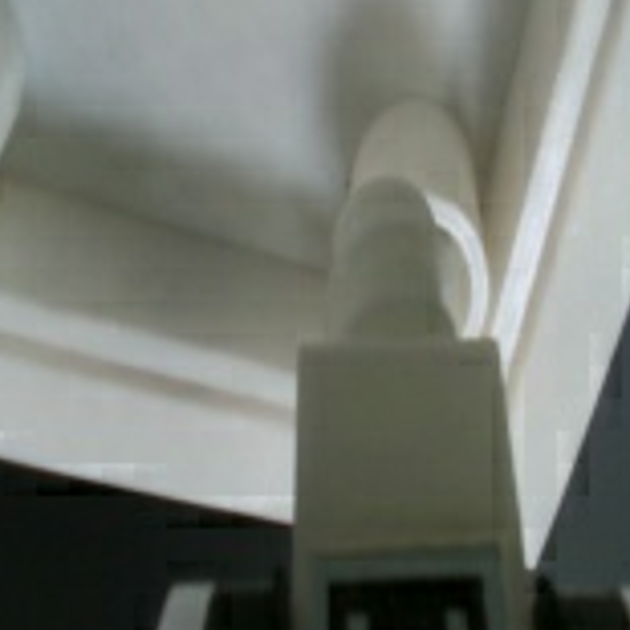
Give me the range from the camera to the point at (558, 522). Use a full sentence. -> The point at (558, 522) lies at roughly 21.7 cm from the camera.
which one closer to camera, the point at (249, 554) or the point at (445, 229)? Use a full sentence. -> Comparing the point at (249, 554) and the point at (445, 229), the smaller distance from the camera belongs to the point at (445, 229).
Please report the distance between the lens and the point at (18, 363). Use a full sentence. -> The point at (18, 363) is at a depth of 16.2 cm.
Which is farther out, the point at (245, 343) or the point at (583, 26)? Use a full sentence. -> Depth comparison of the point at (245, 343) and the point at (583, 26): the farther is the point at (245, 343).
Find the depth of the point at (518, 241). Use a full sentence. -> In camera coordinates, the point at (518, 241) has a depth of 14.3 cm.
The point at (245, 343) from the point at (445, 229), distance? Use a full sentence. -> From the point at (245, 343) to the point at (445, 229) it is 5.2 cm.
